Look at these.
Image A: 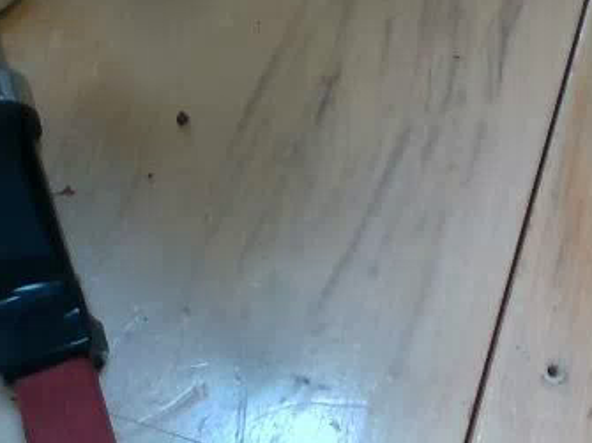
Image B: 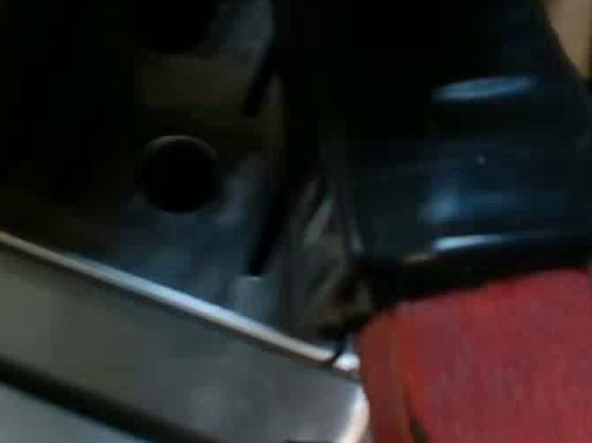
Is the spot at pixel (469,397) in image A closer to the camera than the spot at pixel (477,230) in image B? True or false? false
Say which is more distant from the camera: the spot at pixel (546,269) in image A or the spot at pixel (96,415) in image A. the spot at pixel (546,269) in image A
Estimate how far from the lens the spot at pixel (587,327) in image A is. approx. 11.6 in
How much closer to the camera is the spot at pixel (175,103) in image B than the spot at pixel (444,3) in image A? 2.9 in
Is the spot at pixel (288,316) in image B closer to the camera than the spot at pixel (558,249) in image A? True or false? true
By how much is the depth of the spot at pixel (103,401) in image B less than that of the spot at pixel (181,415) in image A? 1.8 in
